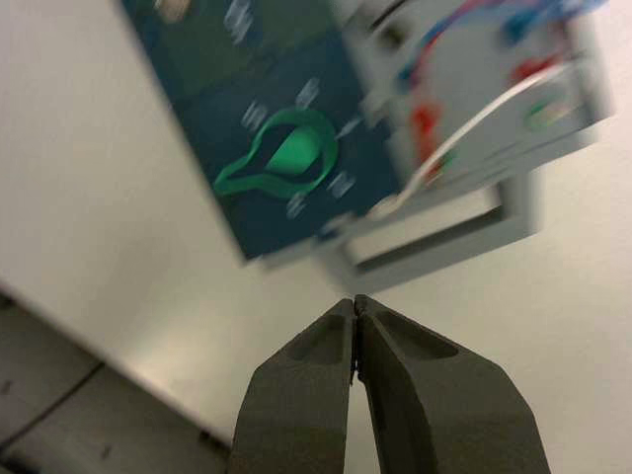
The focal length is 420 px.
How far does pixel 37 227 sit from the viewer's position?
0.370 m

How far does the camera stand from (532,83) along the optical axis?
215 millimetres

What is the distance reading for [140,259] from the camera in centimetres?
36.6

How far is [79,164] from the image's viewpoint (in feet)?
1.147

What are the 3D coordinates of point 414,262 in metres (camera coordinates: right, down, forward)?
(0.059, 0.015, 0.248)

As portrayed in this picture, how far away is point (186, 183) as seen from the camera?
1.125 ft

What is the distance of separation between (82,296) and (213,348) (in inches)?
4.98

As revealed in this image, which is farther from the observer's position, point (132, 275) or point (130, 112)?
point (132, 275)

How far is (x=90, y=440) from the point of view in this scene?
0.531m

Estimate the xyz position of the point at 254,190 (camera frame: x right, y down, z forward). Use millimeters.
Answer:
(-36, -27, 247)

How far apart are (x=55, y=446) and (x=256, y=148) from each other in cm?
52.6

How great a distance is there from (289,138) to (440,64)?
8.9cm

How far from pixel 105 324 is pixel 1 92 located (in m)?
0.209

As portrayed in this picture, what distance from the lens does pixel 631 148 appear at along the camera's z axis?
29.7 centimetres

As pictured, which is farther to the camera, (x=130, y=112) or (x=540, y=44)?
(x=130, y=112)

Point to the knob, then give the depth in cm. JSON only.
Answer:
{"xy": [295, 154], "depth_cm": 21.9}

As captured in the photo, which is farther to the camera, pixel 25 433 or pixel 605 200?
pixel 25 433

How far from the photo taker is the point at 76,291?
38.3 cm
